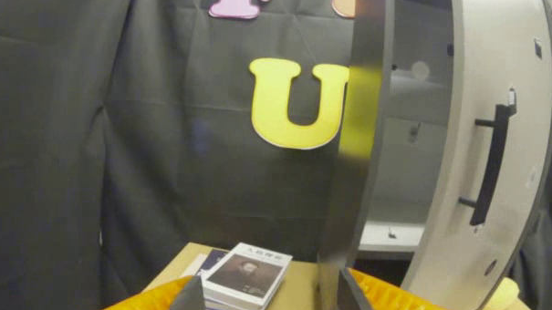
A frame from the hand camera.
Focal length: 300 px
[request] For this image, determine the depth of the point at 171,203. [cm] Round it.
[reply] About 102cm
[request] If you stretched a string from the point at 105,99 straight to the point at 275,230, how long would it be? [cm] Round it.
[reply] About 85cm
[request] What's the range from the camera to the point at 84,299? [cm] Round it.
[reply] About 87cm
[request] camera to the point at 105,99 distance pls
[cm] Round it.
[reply] About 97cm
[request] Tell me which of the point at 175,108 and the point at 468,104 sits nearer to the lens.
[reply] The point at 468,104
